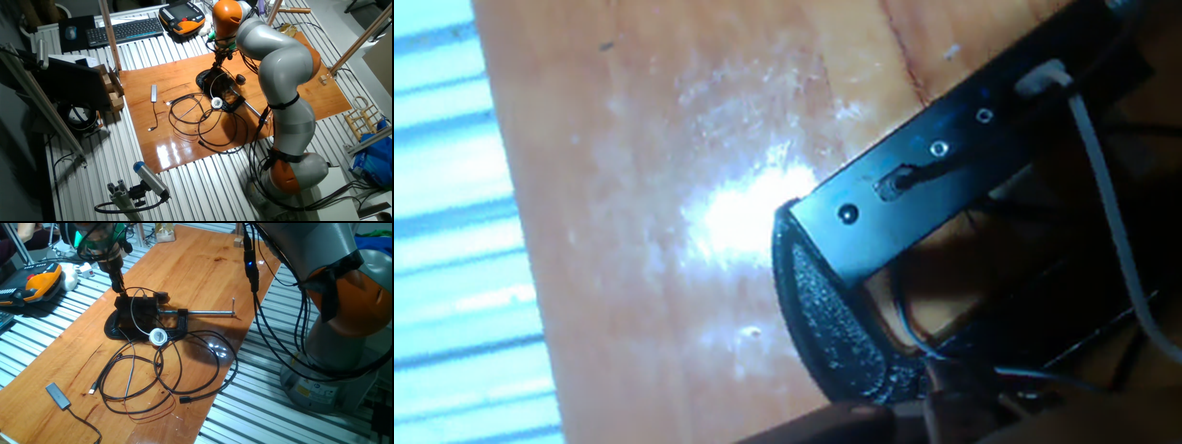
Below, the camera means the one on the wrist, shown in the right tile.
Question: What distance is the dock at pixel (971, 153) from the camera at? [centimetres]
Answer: 34.2

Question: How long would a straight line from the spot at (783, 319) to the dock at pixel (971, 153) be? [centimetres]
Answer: 13.9

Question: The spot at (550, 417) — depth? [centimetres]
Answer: 44.3

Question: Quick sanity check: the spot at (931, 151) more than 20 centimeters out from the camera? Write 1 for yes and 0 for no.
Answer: 1

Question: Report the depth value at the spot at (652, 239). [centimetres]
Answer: 43.5

